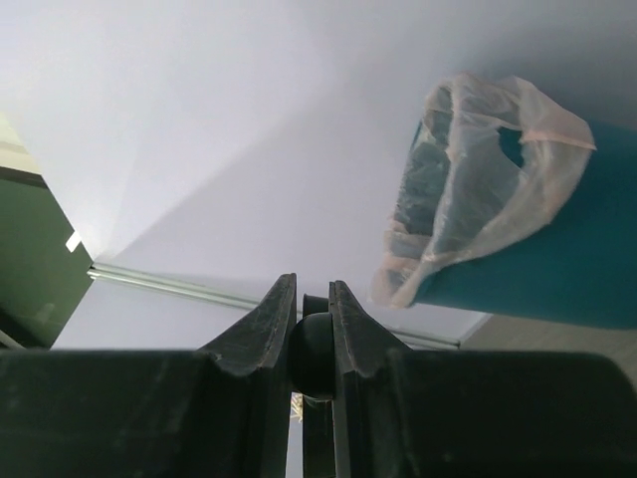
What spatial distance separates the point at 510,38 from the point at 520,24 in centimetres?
1.5

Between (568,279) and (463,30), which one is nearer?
(568,279)

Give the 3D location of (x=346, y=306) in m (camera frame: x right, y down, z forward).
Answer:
(0.007, 0.019, 0.108)

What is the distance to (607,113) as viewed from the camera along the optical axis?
44.4 cm

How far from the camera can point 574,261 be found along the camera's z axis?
323mm

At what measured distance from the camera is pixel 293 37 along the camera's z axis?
452mm

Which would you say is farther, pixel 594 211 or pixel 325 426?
pixel 594 211

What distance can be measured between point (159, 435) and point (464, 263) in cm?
32.0

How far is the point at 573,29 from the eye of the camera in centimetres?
38.9

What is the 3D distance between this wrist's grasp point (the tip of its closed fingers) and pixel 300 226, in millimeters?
571

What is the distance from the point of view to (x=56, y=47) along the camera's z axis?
531 mm

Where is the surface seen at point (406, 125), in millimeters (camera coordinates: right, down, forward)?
(115, -149, 516)

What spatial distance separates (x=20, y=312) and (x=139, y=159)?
1.722m

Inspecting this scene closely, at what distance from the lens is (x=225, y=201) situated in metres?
0.706

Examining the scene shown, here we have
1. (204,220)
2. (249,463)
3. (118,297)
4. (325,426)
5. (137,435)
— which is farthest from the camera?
(118,297)

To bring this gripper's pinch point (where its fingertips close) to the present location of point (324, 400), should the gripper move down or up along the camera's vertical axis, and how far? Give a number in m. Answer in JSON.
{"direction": "down", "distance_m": 0.031}

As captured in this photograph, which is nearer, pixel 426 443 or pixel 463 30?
pixel 426 443

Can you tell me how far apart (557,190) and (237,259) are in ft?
2.196

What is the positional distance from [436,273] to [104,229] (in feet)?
2.570

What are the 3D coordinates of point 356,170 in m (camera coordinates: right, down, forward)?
(0.056, -0.103, 0.592)

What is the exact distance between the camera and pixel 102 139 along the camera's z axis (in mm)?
646

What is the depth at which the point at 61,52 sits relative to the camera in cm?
53.5

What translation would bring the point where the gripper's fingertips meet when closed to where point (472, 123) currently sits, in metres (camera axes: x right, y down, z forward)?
(0.120, -0.106, 0.149)

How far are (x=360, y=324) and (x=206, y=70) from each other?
50.4cm

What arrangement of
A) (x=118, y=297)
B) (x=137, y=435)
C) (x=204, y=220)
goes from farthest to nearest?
(x=118, y=297) → (x=204, y=220) → (x=137, y=435)

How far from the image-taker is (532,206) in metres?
0.287

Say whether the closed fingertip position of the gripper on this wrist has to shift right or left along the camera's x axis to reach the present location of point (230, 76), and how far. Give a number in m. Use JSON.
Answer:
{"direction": "left", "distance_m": 0.114}
